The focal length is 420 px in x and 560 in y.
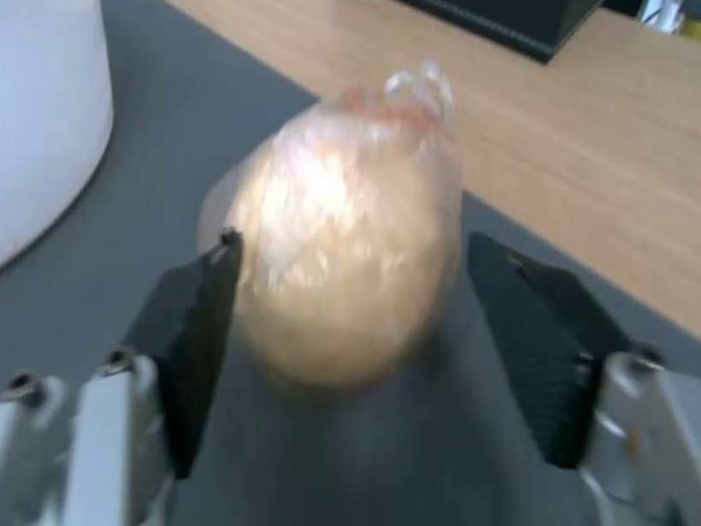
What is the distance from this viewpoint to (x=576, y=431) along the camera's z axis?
0.094 meters

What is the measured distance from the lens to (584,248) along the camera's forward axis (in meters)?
0.201

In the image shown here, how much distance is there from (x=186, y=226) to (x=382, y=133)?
111 millimetres

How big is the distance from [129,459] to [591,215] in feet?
0.716

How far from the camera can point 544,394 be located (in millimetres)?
99

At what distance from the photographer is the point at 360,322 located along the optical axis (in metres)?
0.124

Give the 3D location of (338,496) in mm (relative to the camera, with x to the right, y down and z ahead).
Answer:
(-4, 57, 135)

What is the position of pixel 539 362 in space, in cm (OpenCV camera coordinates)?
(4.5, 1.8, 10.2)

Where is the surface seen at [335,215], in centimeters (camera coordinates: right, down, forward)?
(-0.4, -1.0, 11.9)

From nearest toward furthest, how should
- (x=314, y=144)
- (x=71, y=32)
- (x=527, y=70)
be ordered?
1. (x=314, y=144)
2. (x=71, y=32)
3. (x=527, y=70)

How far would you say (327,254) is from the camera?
11.9cm

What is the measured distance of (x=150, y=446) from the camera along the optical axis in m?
0.079

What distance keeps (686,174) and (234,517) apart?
0.262 metres

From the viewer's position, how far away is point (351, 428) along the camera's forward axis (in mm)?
147

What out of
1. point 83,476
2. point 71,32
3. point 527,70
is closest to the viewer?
point 83,476

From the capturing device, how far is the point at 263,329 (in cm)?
12.6

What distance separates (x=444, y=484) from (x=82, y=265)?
0.535 ft

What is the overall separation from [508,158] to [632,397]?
0.168 metres

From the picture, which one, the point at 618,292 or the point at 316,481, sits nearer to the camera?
the point at 316,481

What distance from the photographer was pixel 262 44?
11.55 inches

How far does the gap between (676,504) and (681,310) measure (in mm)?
142

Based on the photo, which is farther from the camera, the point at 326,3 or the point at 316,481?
the point at 326,3

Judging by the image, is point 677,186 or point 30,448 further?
point 677,186
